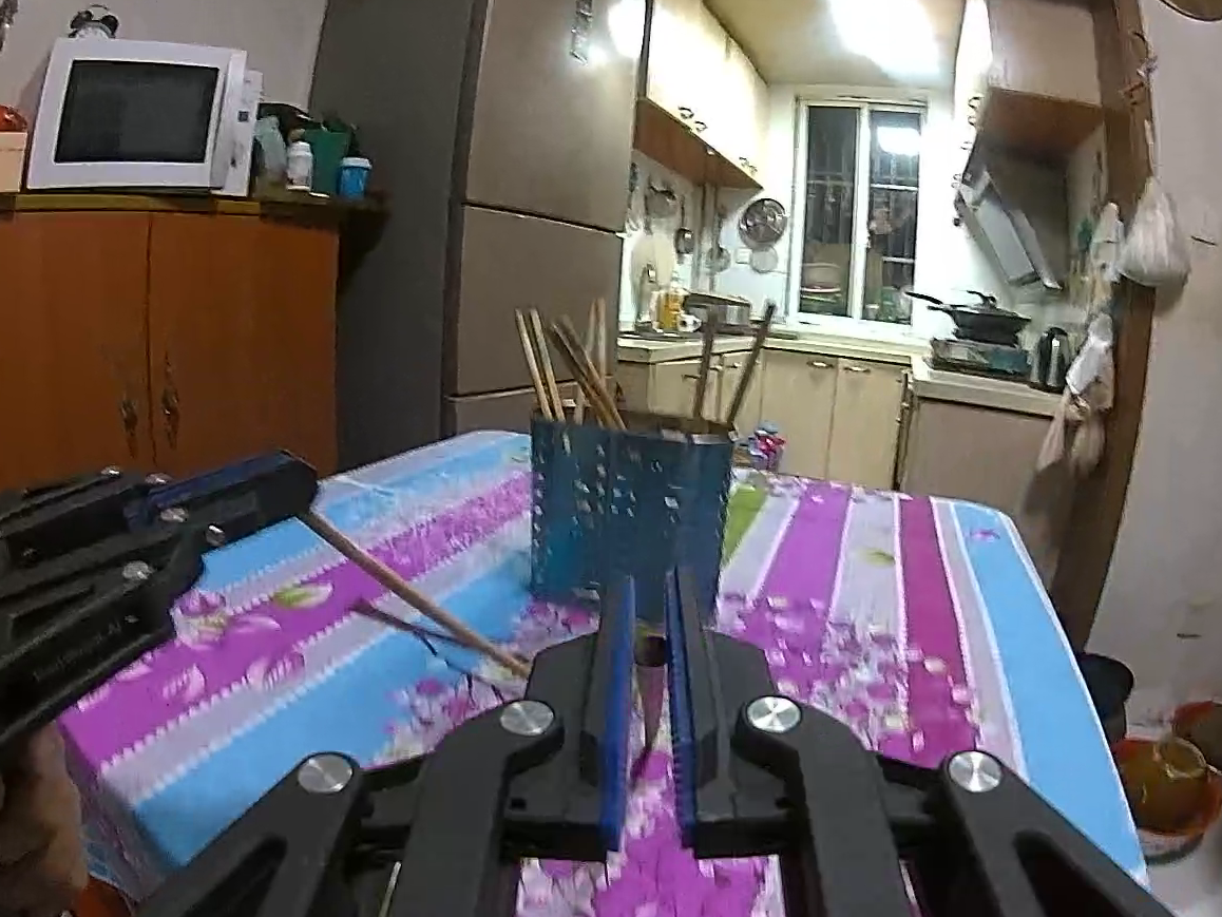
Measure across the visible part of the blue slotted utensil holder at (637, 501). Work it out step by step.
True size ≈ 14.0 cm
Opposite edges: (532, 511), (725, 523)
Apparent size = √((725 − 532)² + (523 − 511)²) = 193 px
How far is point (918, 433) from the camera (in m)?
1.70
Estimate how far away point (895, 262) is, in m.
3.52
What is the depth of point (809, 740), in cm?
7.2
